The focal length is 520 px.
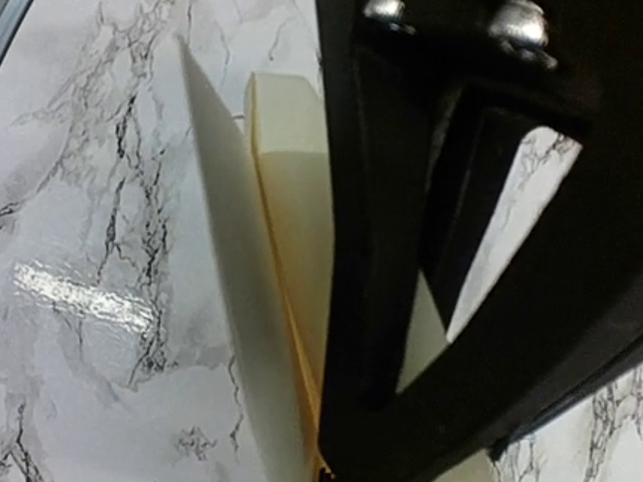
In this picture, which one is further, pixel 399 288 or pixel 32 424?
pixel 32 424

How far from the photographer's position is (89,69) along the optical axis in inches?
8.58

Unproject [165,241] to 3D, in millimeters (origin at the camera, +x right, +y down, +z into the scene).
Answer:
(-68, 0, 220)

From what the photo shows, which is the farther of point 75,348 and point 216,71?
point 216,71

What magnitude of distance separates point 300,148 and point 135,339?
0.507 ft

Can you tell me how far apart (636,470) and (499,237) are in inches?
7.81

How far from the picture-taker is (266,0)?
0.24 meters

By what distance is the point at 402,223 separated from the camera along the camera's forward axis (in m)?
0.07

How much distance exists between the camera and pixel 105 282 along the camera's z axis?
0.21 metres

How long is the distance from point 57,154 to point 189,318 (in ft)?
0.31

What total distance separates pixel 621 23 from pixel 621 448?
339 millimetres

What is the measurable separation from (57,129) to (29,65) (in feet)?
0.12

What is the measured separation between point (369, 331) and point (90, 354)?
179 mm

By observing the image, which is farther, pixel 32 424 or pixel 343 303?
pixel 32 424

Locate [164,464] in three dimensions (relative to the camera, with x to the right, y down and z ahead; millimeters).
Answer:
(-70, 101, 210)

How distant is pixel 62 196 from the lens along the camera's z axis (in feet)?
0.69

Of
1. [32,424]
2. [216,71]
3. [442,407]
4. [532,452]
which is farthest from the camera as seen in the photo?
[532,452]

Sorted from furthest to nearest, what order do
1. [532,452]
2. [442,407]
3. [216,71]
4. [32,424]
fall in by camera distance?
[532,452] → [216,71] → [32,424] → [442,407]

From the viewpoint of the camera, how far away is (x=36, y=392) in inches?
7.78

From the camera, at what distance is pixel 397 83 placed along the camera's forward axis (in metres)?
0.07

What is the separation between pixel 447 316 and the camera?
0.08 meters

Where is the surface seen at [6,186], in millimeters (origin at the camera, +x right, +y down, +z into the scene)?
(-142, -25, 203)

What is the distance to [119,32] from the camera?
223 millimetres
